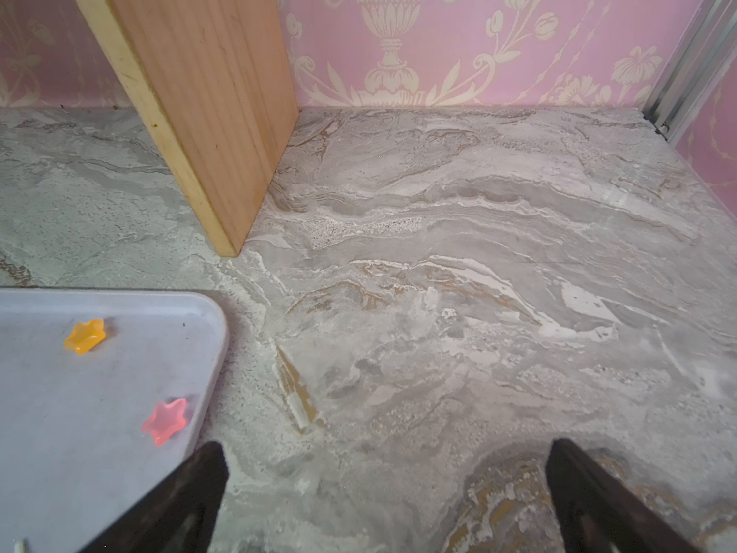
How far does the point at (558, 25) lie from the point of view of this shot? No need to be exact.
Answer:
about 34 cm
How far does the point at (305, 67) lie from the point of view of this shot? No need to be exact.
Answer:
about 38 cm
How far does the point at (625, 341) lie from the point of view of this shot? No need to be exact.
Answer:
about 19 cm
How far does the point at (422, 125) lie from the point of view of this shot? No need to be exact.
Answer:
about 35 cm
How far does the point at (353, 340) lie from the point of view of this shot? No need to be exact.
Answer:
about 20 cm
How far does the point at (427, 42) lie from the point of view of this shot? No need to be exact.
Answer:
about 36 cm
